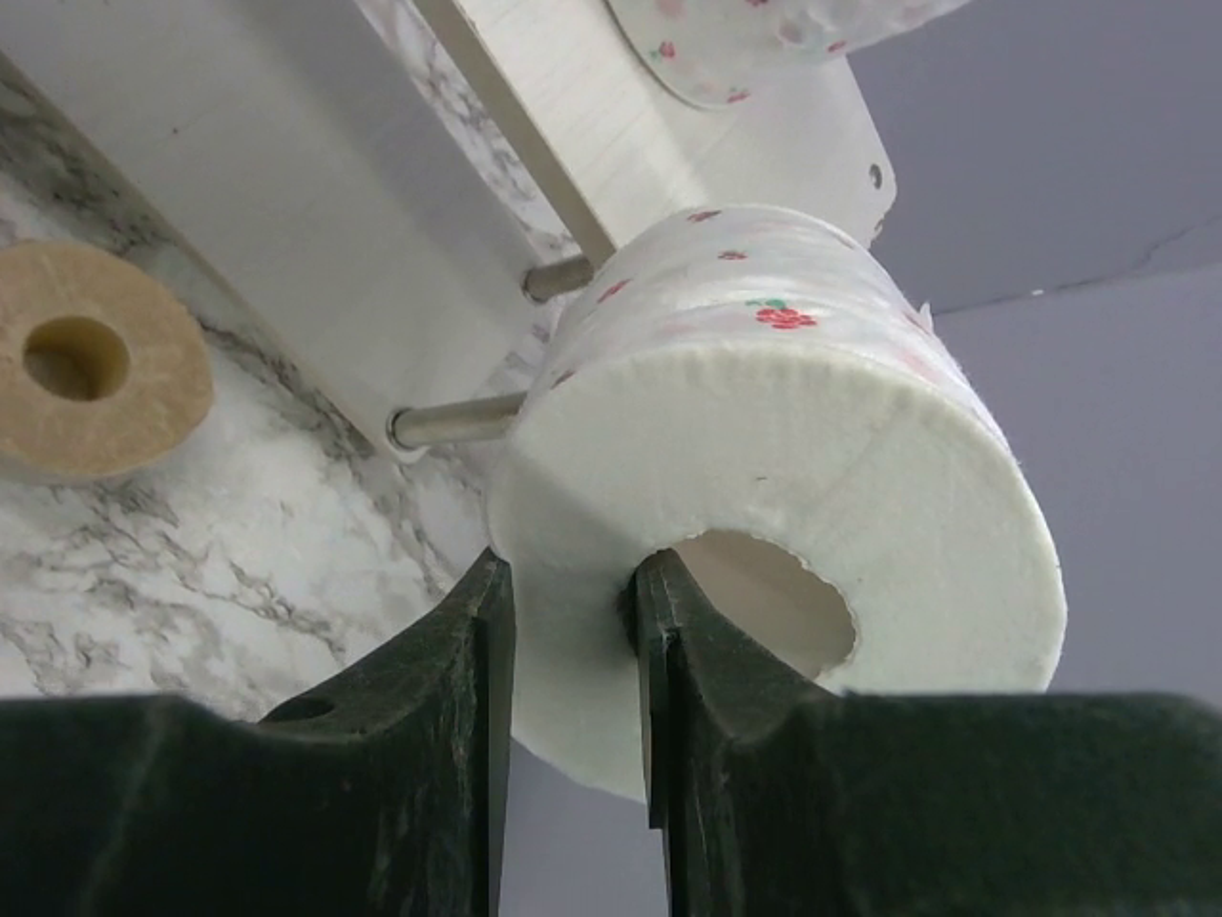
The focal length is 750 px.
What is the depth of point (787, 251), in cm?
15.0
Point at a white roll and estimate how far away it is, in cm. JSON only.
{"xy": [745, 392], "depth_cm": 11.2}
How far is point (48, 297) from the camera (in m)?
0.339
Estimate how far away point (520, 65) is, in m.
0.225
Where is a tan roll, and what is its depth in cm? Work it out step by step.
Position in the image: (104, 354)
Edges: (106, 253), (106, 476)
Size in the image = 476 - 253 = 223 px
True size ≈ 10.7 cm
Distance from the camera = focal length · true size / size in the image = 750 · 10.7 / 223 = 36.0 cm
